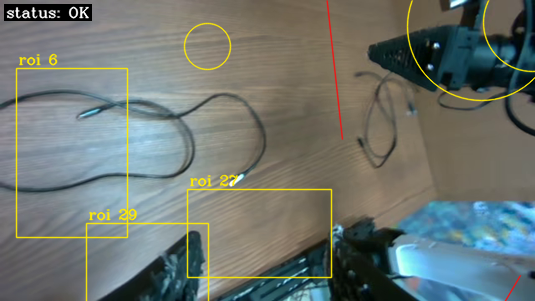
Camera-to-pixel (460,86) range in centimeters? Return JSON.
{"answer_cm": 29.7}

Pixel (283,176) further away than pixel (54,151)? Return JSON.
{"answer": true}

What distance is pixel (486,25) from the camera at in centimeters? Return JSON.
{"answer_cm": 77.4}

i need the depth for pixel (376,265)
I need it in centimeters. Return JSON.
{"answer_cm": 48.7}

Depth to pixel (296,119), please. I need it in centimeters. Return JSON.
{"answer_cm": 63.7}

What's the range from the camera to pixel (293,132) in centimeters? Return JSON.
{"answer_cm": 62.7}

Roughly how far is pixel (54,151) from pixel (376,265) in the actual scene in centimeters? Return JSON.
{"answer_cm": 54.6}

